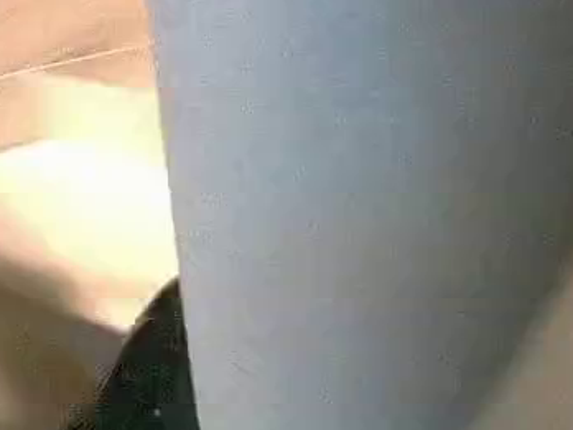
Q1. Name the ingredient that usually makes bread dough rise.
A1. Yeast

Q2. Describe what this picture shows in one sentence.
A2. A plain grey-blue surface fills most of the blurry view, with a brightly lit tan area and a dark curved object to its left.

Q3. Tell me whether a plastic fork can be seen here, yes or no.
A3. No, there's no plastic fork.

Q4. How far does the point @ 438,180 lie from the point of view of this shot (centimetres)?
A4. 4.6

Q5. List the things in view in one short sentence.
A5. There is a flat grey-blue surface, a brightly lit tan area, a dark curved object and a blurry beige patch in a corner.

